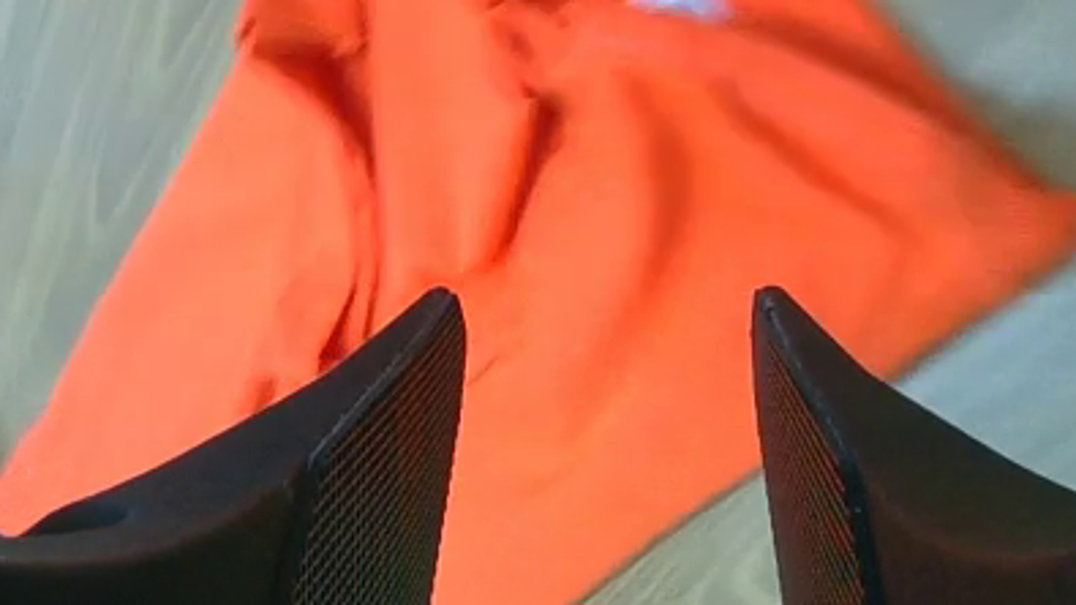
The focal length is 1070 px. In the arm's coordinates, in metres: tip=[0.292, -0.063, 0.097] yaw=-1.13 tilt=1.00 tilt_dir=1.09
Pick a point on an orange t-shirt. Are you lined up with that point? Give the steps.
Orange t-shirt: pixel (557, 74)
Spot straight below the gripper: (862, 237)
Offset right in the image: about -0.068 m
Offset up in the image: about 0.029 m
Image right, in the arm's axes = (cos(yaw), sin(yaw)) = (cos(-1.13), sin(-1.13)) = (0.427, -0.904)
Image up, in the arm's axes = (-sin(yaw), cos(yaw)) = (0.904, 0.427)
Move = offset right * image right + offset up * image up = -0.068 * (0.427, -0.904) + 0.029 * (0.904, 0.427) = (-0.003, 0.074) m
New position = tip + move = (0.292, -0.063) + (-0.003, 0.074) = (0.289, 0.011) m
Length of the move = sqrt((-0.003)^2 + 0.074^2) = 0.074 m
Lined up (within 0.02 m)? 0.074 >= 0.02, so no
